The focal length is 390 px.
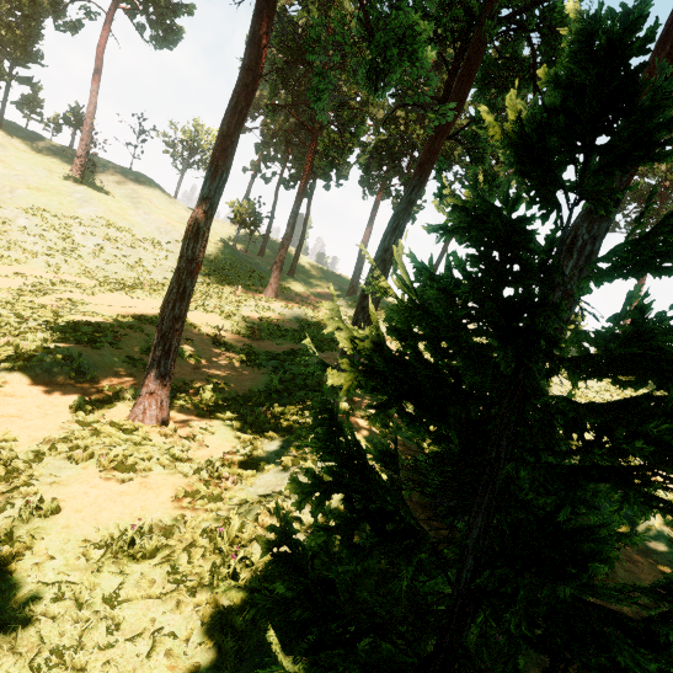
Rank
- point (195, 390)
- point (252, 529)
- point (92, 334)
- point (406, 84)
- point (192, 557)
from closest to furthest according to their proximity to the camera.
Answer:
point (192, 557) < point (252, 529) < point (406, 84) < point (195, 390) < point (92, 334)

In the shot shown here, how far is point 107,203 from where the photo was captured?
123ft

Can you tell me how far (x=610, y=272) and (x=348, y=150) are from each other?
93.2 ft

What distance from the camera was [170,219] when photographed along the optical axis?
41.4 meters

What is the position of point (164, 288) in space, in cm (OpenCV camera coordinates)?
(-1120, -310, 2632)

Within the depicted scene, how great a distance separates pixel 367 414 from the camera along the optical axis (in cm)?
1177

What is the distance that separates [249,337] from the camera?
68.9 ft

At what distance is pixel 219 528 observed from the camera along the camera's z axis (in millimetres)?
5968

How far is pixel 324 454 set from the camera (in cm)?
283

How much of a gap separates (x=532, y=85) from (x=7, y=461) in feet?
63.8

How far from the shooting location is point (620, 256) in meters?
2.46

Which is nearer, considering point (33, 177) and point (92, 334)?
point (92, 334)

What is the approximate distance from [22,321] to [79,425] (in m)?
8.32

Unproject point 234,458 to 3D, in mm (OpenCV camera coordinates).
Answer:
(-2173, 2624, 8502)

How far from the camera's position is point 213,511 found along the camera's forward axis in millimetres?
6606

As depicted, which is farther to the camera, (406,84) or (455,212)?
(406,84)

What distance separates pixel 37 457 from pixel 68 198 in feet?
119

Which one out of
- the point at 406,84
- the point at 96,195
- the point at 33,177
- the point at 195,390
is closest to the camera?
the point at 406,84

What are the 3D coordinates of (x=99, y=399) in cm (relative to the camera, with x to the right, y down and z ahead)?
(-601, 161, 1025)

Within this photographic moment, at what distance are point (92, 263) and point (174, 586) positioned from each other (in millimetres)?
30164

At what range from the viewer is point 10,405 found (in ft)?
29.9

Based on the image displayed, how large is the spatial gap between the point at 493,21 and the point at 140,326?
1581cm

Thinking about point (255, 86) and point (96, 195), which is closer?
point (255, 86)
